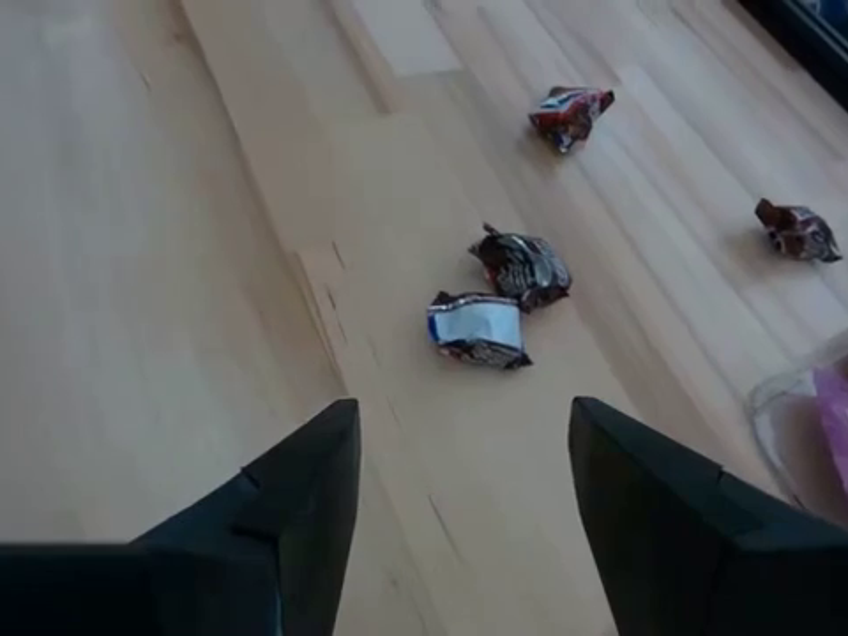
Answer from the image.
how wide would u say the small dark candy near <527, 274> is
About 0.028 metres.
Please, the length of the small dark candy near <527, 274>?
About 0.042 metres.
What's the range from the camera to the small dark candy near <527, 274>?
About 0.231 metres.
